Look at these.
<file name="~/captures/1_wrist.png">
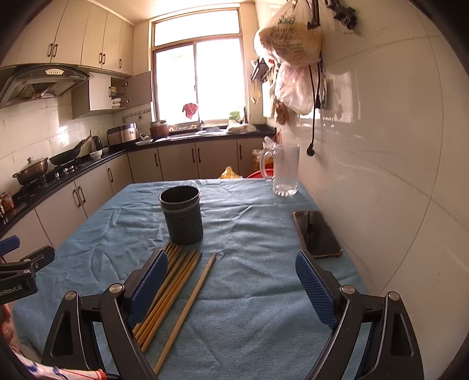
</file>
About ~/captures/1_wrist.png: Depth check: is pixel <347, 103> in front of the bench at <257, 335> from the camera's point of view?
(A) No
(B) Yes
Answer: A
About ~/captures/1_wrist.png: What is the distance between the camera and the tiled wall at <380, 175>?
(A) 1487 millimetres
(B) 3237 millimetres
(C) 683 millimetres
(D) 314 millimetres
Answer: D
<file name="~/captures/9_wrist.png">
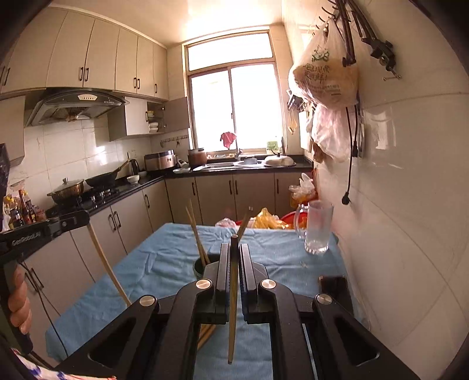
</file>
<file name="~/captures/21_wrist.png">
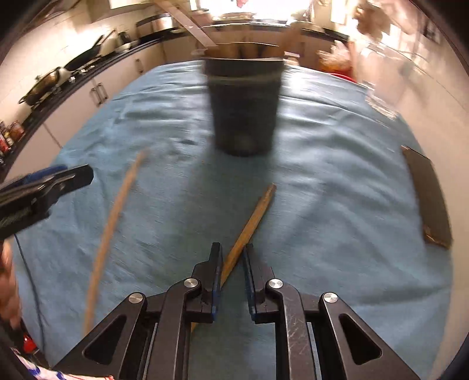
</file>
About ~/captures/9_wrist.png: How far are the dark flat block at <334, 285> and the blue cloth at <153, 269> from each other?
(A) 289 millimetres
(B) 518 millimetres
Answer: B
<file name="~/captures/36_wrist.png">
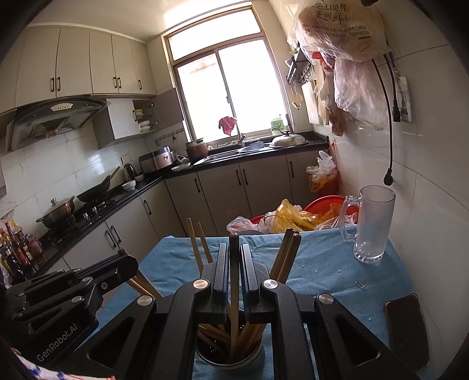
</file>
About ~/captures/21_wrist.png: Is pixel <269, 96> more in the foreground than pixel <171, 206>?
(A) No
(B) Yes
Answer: B
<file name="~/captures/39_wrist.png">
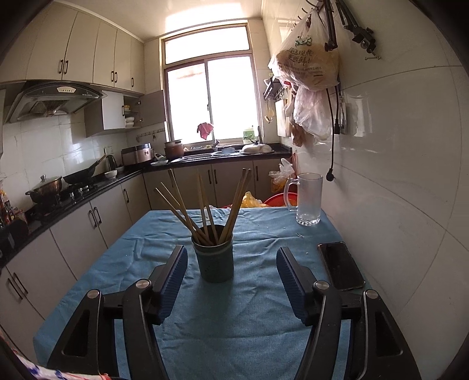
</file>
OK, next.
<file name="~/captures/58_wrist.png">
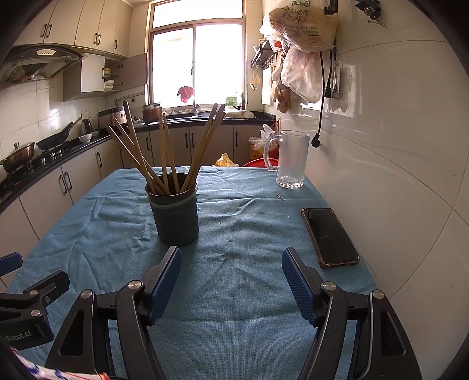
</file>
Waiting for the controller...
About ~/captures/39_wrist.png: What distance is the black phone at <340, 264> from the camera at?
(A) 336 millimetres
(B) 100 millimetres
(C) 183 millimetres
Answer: A
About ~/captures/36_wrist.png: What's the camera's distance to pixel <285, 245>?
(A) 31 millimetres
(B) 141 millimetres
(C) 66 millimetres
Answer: B
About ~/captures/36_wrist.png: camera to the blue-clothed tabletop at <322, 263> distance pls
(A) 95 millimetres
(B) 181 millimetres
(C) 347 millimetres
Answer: C
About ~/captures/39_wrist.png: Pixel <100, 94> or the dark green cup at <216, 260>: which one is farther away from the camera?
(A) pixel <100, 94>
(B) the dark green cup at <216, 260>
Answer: A
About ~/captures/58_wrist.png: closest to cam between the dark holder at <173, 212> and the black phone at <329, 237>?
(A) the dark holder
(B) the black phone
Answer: A
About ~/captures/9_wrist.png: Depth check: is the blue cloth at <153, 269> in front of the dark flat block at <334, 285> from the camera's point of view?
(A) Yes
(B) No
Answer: B
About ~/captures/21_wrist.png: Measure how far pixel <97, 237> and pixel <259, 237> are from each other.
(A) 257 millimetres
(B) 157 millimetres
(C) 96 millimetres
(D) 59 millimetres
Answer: B
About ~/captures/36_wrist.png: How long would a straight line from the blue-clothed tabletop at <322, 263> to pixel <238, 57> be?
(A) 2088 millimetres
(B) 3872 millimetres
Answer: A
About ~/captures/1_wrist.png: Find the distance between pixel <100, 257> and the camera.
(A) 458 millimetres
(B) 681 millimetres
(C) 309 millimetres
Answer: C
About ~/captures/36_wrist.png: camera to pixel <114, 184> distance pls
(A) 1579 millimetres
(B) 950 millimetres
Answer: A
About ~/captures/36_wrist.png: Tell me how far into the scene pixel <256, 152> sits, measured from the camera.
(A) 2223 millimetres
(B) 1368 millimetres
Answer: B
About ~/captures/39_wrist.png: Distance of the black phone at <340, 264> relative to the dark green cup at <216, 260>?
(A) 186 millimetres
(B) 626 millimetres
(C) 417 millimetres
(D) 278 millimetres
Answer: D
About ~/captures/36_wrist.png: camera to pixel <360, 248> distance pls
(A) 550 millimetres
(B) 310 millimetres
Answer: B
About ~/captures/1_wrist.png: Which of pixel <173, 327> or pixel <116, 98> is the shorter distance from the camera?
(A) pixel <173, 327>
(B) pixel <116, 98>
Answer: A
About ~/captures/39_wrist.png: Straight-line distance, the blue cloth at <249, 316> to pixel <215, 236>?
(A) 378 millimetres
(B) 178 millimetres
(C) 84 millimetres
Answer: B
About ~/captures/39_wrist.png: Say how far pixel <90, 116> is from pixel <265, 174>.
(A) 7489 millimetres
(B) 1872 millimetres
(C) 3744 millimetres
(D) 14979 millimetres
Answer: B
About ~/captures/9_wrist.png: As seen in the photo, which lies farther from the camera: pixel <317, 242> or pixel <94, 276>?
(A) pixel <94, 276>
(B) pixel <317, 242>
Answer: A
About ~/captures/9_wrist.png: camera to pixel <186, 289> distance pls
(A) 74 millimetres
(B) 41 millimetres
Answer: A
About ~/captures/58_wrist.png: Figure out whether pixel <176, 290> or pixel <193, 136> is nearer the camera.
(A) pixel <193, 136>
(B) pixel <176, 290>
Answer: B
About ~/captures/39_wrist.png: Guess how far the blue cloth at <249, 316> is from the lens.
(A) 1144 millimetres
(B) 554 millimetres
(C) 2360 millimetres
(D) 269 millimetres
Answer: D
